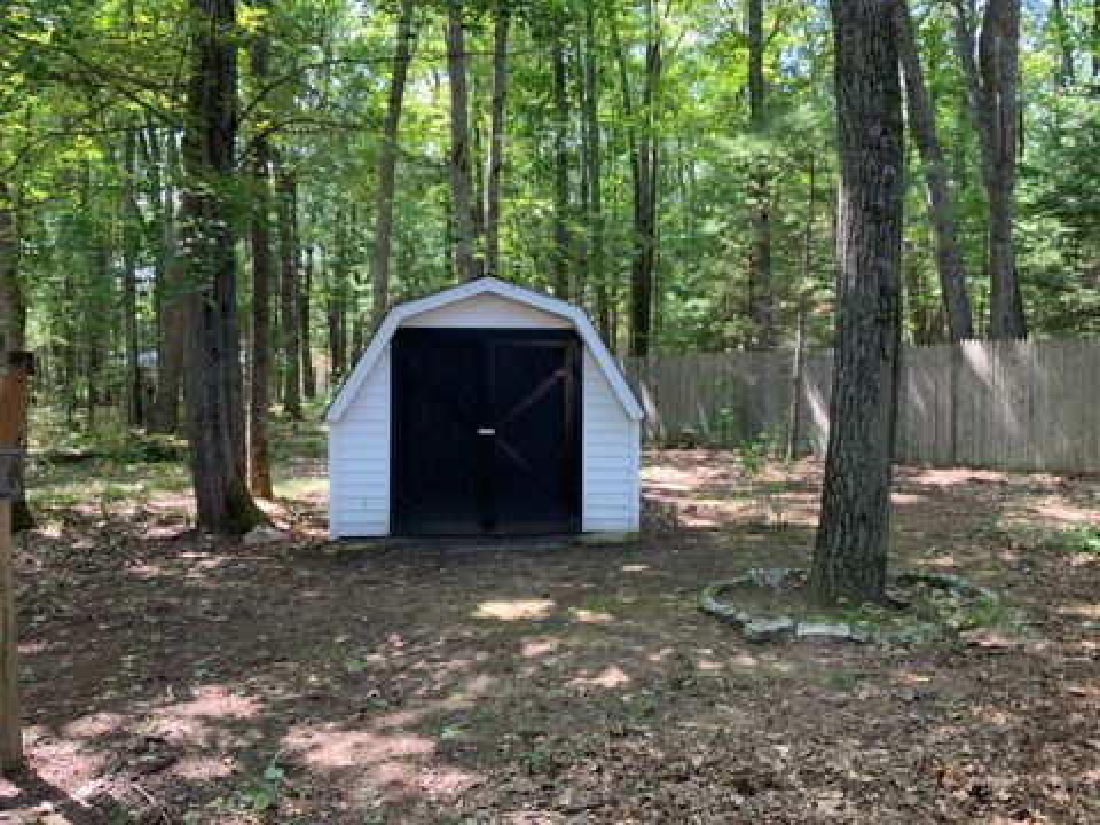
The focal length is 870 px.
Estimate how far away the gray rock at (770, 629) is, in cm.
526.6
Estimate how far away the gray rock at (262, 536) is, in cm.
881.2
